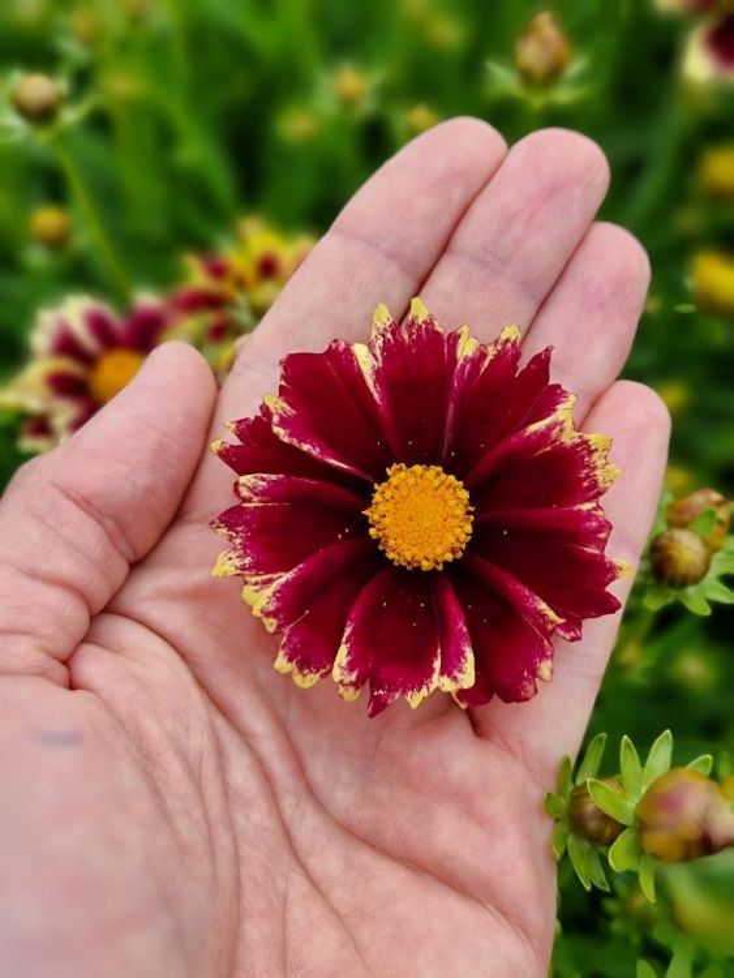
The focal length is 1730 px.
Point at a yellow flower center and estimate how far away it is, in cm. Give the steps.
Location: (420, 517)
Edges: (387, 470), (451, 560)
Apparent size = √((451 − 387)² + (560 − 470)²) = 110 px
Actual size ≈ 1.7 cm
Depth = focal length × actual size ÷ apparent size = 1730 × 1.7 ÷ 110 = 26.7 cm
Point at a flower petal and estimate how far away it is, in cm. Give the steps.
Location: (391, 640)
Edges: (380, 712), (400, 570)
Apparent size = √((400 − 380)² + (712 − 570)²) = 143 px
Actual size ≈ 2.1 cm
Depth = focal length × actual size ÷ apparent size = 1730 × 2.1 ÷ 143 = 25.4 cm
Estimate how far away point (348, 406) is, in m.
0.26
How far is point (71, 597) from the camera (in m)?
0.26
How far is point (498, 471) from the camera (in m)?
0.26
